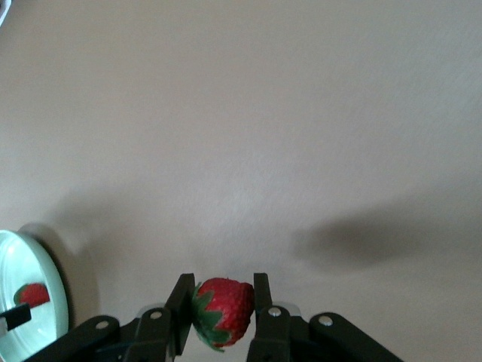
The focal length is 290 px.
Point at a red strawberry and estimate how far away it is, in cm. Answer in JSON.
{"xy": [223, 302], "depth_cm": 13.2}
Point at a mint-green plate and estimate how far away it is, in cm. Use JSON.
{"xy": [25, 263], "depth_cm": 36.8}
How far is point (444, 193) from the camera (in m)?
0.169
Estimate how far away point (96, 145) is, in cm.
31.7
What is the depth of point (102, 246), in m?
0.324
